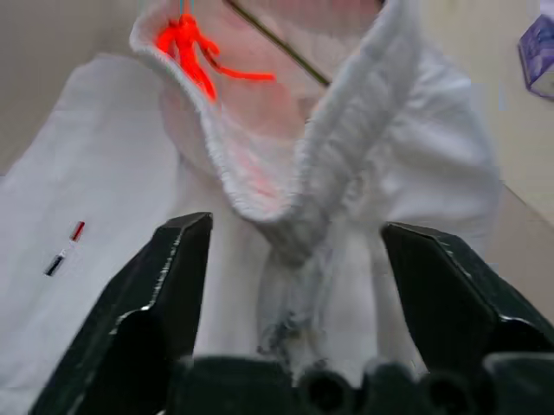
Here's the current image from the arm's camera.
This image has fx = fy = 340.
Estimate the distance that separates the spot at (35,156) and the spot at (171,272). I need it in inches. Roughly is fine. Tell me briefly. Looks like 8 inches.
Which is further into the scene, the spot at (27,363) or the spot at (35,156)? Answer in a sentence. The farther one is the spot at (35,156).
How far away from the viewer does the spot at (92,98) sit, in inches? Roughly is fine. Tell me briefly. Close to 10 inches.
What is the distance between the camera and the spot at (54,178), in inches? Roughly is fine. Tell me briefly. About 8 inches from the camera.
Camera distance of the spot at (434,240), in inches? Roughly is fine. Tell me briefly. 3 inches from the camera.
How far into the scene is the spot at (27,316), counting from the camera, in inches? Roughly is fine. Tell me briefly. Roughly 6 inches.
